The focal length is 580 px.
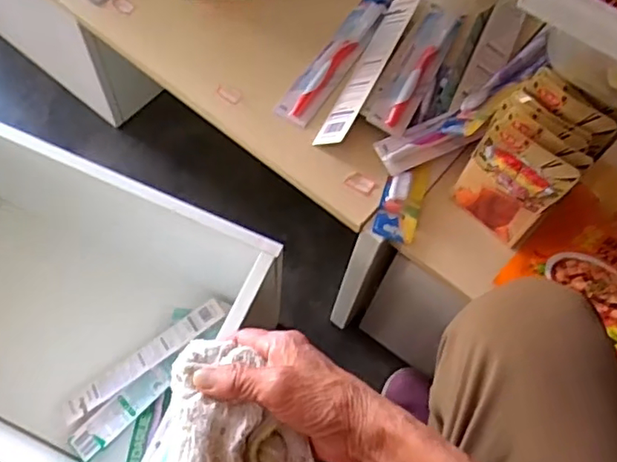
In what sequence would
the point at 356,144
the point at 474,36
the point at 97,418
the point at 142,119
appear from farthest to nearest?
1. the point at 142,119
2. the point at 97,418
3. the point at 474,36
4. the point at 356,144

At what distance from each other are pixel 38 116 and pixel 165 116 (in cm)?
20.7

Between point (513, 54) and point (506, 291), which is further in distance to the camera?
point (513, 54)

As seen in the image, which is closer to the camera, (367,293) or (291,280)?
(367,293)

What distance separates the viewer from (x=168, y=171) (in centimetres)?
98.1

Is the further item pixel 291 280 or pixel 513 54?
pixel 291 280

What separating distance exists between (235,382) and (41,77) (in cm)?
87.9

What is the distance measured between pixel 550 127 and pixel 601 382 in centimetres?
21.7

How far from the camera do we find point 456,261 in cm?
56.4

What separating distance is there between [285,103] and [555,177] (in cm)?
28.9

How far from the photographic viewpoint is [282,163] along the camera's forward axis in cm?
60.5

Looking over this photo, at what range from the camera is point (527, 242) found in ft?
1.935

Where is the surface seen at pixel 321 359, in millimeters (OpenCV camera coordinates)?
(8, 82, 370)

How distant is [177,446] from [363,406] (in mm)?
116

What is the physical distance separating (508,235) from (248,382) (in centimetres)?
33.1

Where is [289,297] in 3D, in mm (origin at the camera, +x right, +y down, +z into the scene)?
(-28, 100, 869)

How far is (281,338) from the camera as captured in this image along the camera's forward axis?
1.269 feet

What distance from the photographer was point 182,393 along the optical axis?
1.213 ft

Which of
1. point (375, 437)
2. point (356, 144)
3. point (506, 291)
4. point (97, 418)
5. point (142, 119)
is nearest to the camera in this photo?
point (375, 437)

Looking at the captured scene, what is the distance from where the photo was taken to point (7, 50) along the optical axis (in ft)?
3.437

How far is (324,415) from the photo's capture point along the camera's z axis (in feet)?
1.117

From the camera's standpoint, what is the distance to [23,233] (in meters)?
0.884

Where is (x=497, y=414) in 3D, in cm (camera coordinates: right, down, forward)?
(11.5, 11.2, 35.7)
